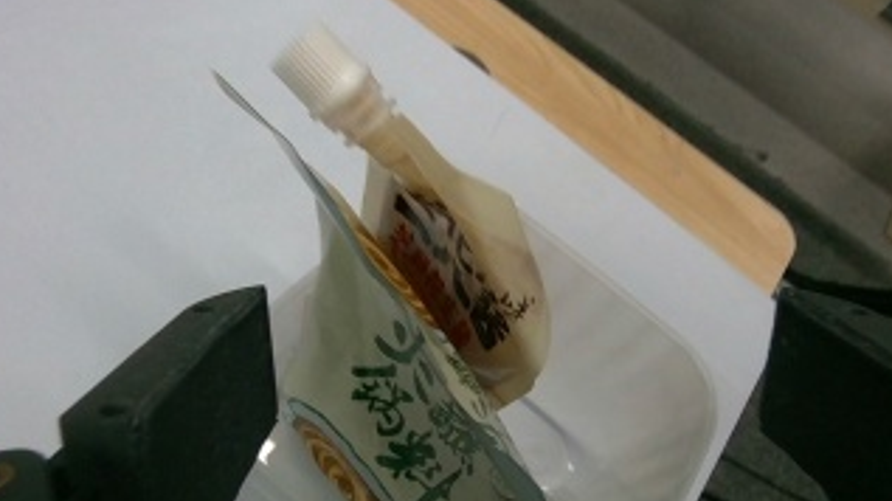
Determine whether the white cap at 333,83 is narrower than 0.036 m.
Yep
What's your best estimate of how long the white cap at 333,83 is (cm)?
2.8
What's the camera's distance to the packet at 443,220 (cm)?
14.4
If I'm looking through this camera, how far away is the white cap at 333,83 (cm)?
14.2
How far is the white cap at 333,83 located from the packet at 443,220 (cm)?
4.1
